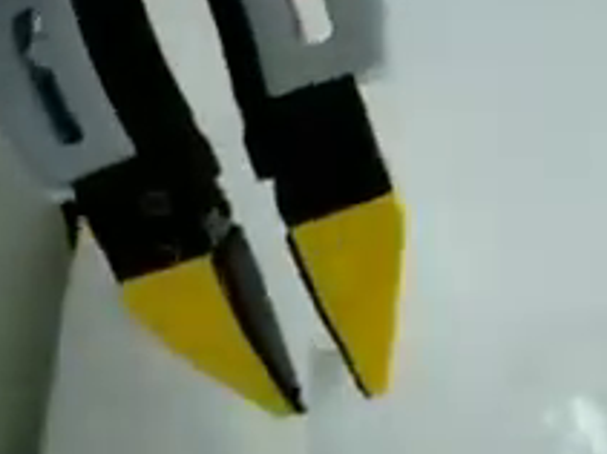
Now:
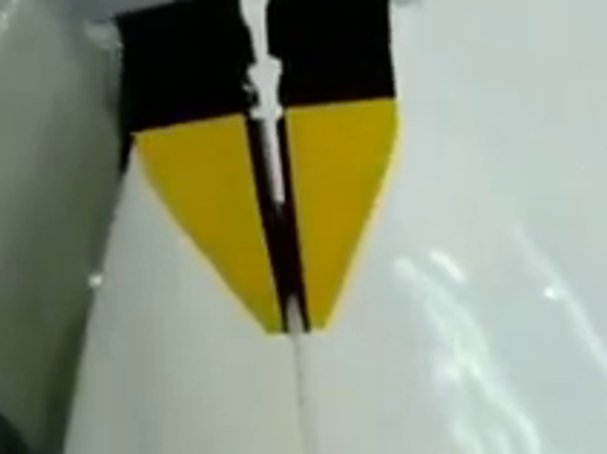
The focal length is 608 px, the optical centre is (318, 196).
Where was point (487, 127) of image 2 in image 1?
[446, 155]
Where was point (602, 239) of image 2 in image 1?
[582, 256]
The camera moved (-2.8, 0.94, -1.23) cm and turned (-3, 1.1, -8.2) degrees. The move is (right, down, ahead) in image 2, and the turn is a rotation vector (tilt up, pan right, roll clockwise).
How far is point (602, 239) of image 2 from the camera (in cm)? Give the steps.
In image 1: (582, 256)
Lens distortion: too large to triangulate
Estimated depth ≈ 27.6 cm
